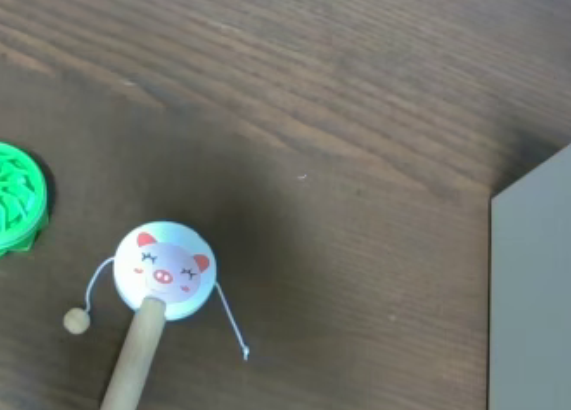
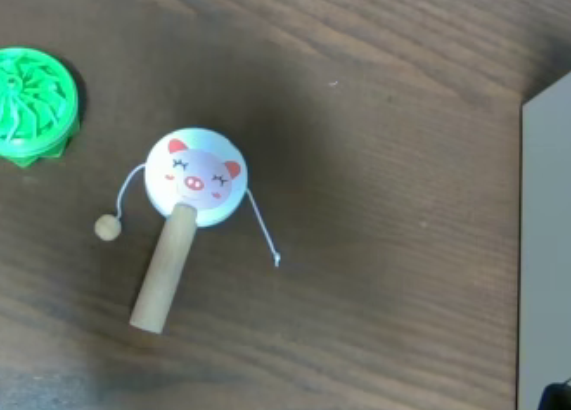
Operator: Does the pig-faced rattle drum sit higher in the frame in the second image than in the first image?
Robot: yes
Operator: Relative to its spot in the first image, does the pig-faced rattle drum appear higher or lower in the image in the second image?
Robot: higher
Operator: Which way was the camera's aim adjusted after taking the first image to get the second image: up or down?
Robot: down
